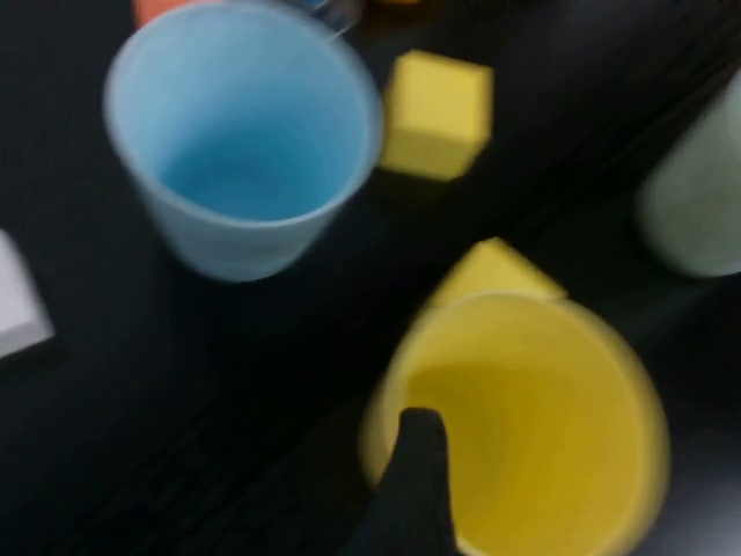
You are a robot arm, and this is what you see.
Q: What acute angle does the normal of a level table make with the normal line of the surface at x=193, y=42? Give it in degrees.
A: 88°
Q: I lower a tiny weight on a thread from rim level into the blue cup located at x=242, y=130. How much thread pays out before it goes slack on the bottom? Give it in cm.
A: 9.5 cm
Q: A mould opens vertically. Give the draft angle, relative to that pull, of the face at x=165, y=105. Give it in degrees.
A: 2°
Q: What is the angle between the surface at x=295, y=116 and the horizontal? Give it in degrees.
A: 86°
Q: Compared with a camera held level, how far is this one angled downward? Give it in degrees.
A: 64°
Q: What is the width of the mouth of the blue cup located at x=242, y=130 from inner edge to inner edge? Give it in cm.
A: 7.1 cm
